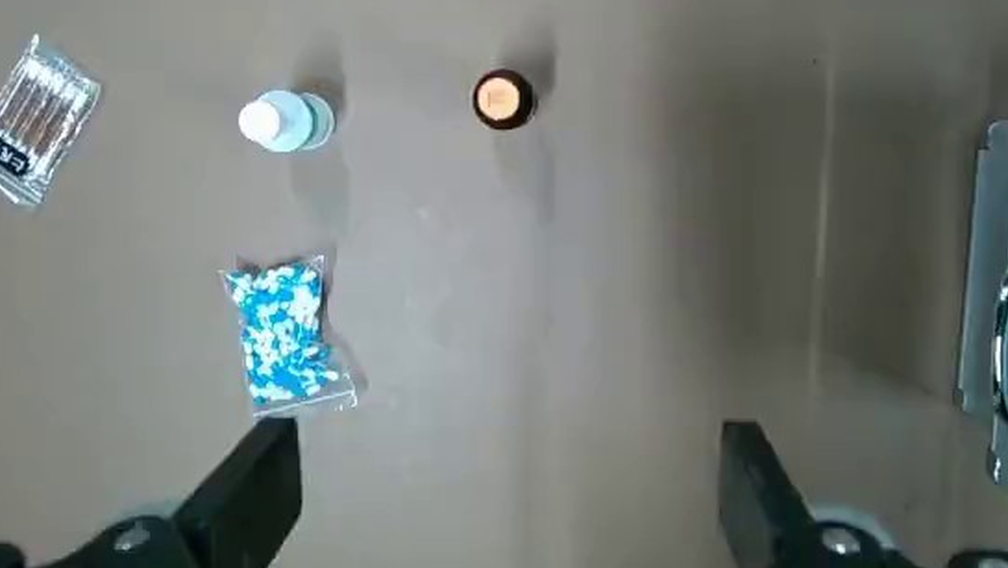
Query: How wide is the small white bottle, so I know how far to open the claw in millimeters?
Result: 44
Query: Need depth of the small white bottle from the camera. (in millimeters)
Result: 517
